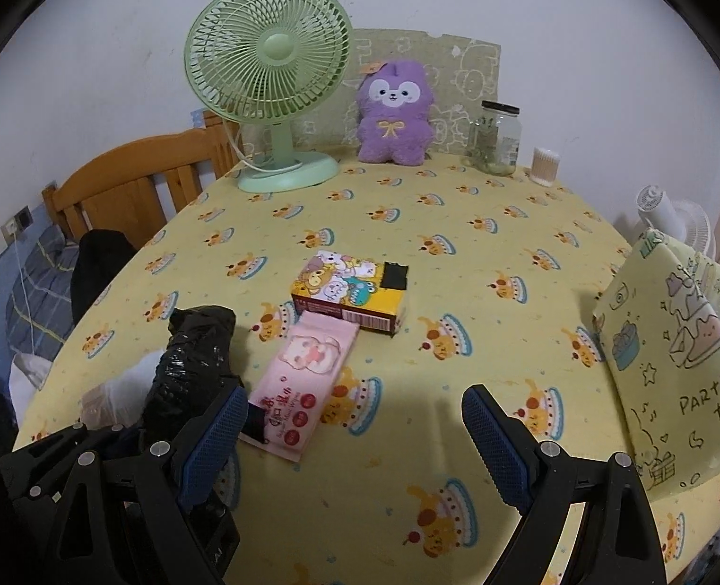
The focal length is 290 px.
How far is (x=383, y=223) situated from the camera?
30.9 centimetres

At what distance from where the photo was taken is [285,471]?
123mm

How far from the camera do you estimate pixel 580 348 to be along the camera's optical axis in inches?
6.81

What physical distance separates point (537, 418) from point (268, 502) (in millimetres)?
155

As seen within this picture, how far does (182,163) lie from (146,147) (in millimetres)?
134

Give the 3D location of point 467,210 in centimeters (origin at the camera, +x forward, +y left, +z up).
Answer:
(34.2, -13.5, 10.5)

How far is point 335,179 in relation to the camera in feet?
1.415

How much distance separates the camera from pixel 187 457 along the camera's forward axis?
62 mm

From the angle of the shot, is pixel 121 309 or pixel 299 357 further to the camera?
pixel 121 309

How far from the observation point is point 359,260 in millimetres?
213

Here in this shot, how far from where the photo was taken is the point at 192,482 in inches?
2.27

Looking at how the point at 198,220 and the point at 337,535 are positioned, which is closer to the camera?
the point at 337,535

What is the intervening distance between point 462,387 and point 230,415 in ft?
0.419

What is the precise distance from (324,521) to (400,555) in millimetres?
39

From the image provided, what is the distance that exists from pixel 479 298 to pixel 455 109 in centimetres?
49.2

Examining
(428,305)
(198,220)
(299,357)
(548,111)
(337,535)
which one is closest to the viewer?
(337,535)

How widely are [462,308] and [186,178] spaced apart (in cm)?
71.3

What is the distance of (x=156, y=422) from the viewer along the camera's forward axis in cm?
9.9

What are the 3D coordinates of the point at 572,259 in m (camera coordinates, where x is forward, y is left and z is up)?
(0.263, -0.238, 0.041)

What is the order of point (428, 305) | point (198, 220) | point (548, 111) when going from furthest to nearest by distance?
point (548, 111), point (198, 220), point (428, 305)

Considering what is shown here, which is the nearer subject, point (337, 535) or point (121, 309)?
point (337, 535)

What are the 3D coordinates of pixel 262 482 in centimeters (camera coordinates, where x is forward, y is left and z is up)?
(11.7, 4.9, -9.4)

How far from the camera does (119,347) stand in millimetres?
180
